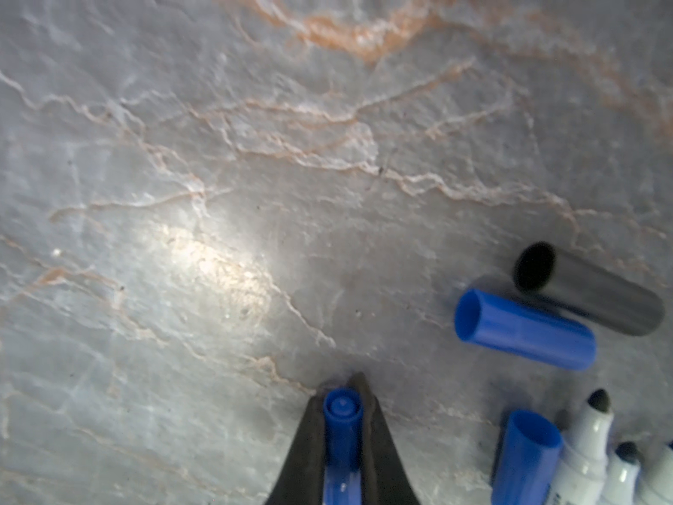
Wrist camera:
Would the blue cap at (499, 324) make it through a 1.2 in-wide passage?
yes

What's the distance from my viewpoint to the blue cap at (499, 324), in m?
0.08

